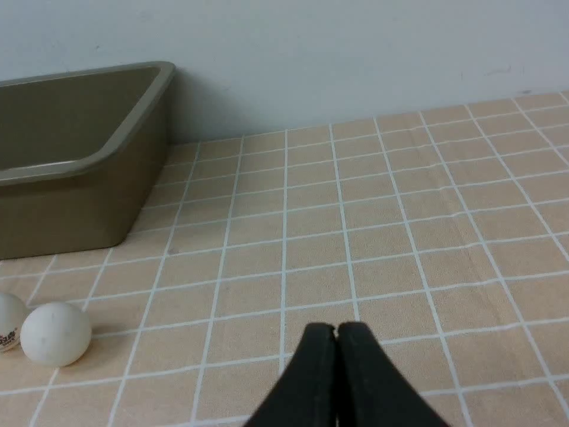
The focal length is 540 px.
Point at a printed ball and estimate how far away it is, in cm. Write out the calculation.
Location: (55, 333)
Edge pixels: (56, 302), (56, 366)
Apparent size = 366 − 302 = 64 px
Physical size ≈ 3.8 cm
Depth = focal length × physical size / apparent size = 540 × 3.8 / 64 = 32.1 cm
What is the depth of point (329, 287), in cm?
36.5
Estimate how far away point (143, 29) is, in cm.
53.1
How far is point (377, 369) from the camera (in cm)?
9.3
